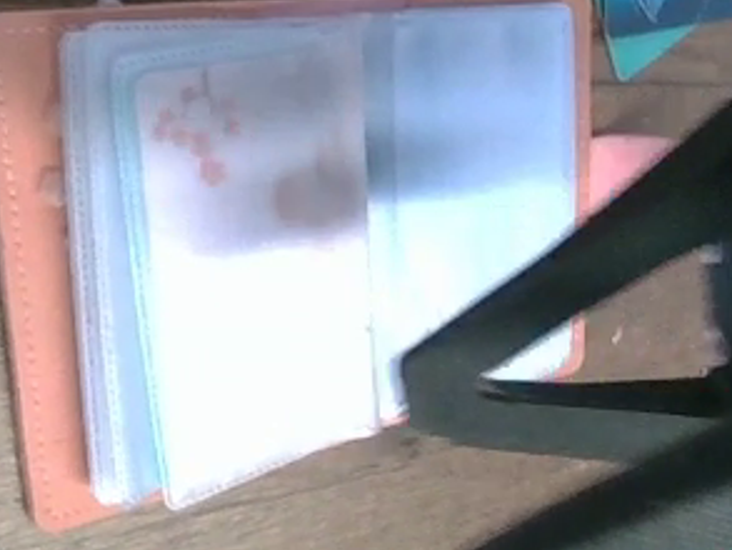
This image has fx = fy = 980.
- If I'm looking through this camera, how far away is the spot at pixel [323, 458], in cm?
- 24.2 cm
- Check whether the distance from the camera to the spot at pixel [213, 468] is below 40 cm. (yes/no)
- Yes
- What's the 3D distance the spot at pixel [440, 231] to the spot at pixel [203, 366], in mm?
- 68 mm
